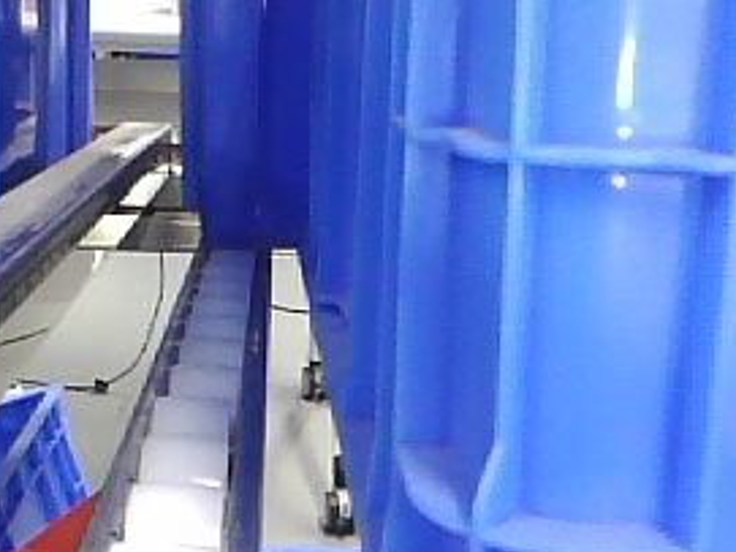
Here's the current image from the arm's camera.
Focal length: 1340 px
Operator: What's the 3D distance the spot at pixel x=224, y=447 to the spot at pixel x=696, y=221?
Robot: About 0.24 m.
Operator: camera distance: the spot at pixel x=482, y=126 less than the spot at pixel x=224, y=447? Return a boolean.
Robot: True
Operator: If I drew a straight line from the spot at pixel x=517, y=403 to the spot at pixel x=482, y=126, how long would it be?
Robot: About 0.04 m.
